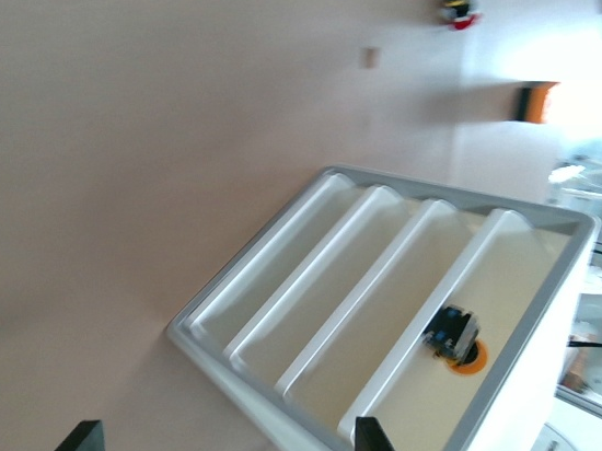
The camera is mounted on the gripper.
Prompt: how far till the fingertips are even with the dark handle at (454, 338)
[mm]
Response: 171 mm.

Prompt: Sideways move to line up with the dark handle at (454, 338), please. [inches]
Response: Right: 6.5 in.

